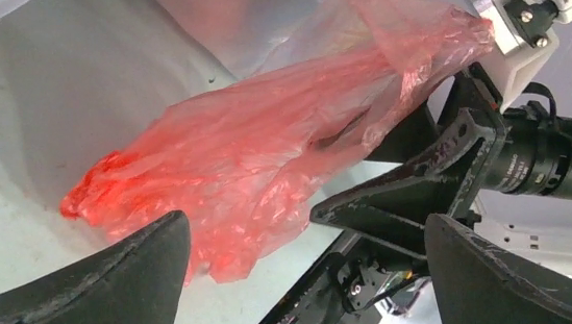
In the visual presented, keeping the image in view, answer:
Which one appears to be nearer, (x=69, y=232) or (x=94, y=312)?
(x=94, y=312)

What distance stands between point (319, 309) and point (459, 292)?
18.07 inches

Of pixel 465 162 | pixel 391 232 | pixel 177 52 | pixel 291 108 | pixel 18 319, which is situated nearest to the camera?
pixel 18 319

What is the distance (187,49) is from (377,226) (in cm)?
31.9

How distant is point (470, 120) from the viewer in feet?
0.73

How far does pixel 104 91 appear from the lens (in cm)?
43.0

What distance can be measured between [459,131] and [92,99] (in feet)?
1.09

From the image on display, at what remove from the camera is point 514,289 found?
0.08 m

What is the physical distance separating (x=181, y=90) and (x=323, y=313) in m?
0.31

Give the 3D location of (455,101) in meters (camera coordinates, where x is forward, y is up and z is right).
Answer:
(0.272, 0.037, 0.105)

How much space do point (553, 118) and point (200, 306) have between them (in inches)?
13.92

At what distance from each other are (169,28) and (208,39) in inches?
3.01

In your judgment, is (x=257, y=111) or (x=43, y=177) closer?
(x=257, y=111)

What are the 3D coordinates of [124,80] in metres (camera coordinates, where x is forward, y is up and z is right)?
(0.445, 0.079, -0.157)

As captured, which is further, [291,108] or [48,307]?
[291,108]

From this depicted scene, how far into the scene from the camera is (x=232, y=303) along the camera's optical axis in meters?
0.47

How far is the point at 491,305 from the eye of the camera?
90 mm

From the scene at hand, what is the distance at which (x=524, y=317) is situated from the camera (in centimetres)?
7.6

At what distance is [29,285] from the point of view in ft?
0.29

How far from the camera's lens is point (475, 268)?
0.323 feet

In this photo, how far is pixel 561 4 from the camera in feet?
0.72

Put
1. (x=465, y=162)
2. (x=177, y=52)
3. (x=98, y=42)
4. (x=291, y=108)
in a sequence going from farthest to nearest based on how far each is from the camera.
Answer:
1. (x=177, y=52)
2. (x=98, y=42)
3. (x=291, y=108)
4. (x=465, y=162)

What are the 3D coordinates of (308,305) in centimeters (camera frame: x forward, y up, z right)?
(53.4, -17.3, 2.8)
